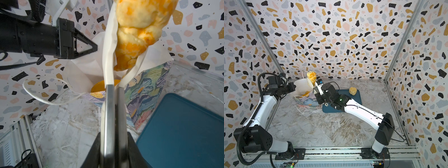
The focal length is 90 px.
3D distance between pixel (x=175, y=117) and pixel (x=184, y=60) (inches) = 12
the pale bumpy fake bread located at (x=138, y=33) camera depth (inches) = 4
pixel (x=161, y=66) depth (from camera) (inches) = 7
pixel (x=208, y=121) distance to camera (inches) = 12
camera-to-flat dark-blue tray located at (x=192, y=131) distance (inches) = 12
